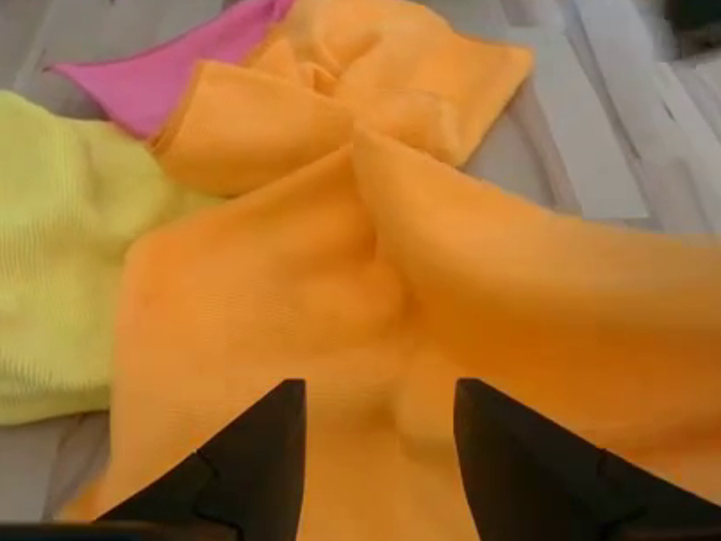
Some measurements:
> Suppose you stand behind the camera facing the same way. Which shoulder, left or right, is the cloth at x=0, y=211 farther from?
right
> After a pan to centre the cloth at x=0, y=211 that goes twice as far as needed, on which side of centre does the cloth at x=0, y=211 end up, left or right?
right
